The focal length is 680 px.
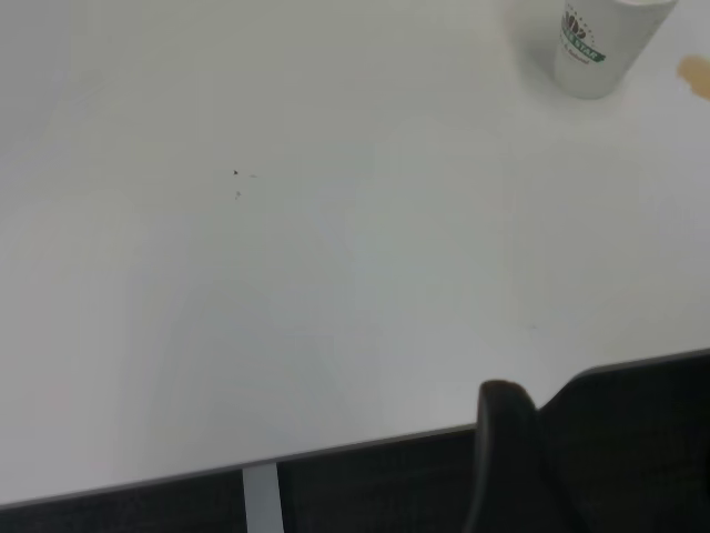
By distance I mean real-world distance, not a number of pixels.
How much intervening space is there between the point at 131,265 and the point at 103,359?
76 mm

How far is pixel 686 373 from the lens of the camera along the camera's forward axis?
1.425m

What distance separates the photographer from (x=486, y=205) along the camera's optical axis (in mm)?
554

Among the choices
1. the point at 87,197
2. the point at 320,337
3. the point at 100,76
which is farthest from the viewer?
the point at 100,76

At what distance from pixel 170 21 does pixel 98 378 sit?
0.346 metres

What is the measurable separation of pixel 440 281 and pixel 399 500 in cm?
89.5

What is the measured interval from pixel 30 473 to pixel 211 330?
15.2 cm

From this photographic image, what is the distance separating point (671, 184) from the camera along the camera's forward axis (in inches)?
22.10

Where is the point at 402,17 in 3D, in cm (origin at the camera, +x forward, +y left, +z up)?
(64.3, -3.7, 24.2)

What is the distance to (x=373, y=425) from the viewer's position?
0.477 m

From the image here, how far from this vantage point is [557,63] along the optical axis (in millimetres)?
595

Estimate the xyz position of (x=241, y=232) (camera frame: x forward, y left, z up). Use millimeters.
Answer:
(545, 97, 34)

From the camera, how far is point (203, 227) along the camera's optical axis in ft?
1.796

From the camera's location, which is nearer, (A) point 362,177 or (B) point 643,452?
(A) point 362,177

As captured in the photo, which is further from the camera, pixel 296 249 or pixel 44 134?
pixel 44 134

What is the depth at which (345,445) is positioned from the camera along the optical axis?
47.3 cm

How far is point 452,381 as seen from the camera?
491mm

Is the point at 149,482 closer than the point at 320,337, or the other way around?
the point at 149,482

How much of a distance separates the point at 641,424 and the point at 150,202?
1.160 m

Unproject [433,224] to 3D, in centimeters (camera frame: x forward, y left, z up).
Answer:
(54.7, -5.7, 4.0)

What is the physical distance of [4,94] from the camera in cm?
60.6

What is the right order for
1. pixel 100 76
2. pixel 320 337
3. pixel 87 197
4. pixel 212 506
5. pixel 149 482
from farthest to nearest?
pixel 212 506, pixel 100 76, pixel 87 197, pixel 320 337, pixel 149 482

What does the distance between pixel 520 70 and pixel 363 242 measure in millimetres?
224
